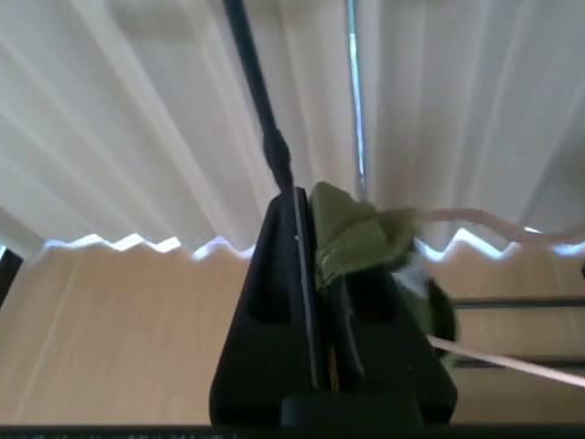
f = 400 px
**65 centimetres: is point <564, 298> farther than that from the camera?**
yes

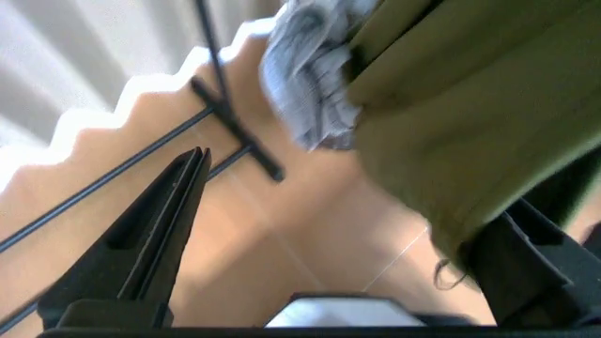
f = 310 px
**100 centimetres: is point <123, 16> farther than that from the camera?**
no

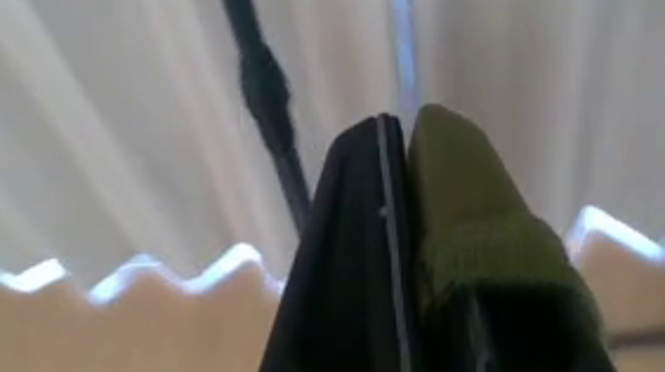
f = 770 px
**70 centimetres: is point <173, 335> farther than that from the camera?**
yes

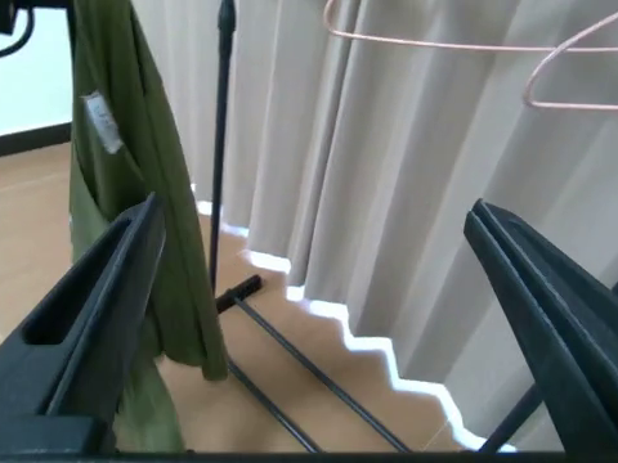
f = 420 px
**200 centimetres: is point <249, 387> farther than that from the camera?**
no

